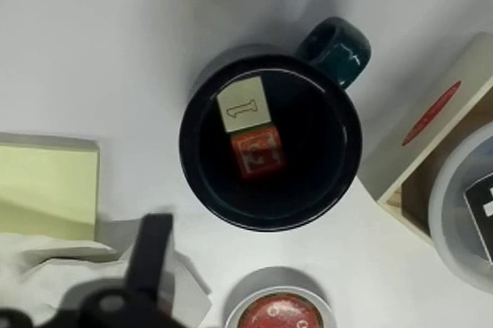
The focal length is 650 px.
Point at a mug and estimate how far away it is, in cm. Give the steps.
Location: (272, 202)
Edge pixels: (262, 231), (278, 49)
Size in the image = √((278 - 262)² + (231 - 49)²) = 183 px
Physical size ≈ 11.0 cm
Distance from the camera = focal length × physical size / size in the image = 650 × 11.0 / 183 = 39.1 cm
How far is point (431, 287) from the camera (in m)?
0.502
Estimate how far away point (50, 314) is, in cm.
45.8
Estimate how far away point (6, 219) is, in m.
0.450
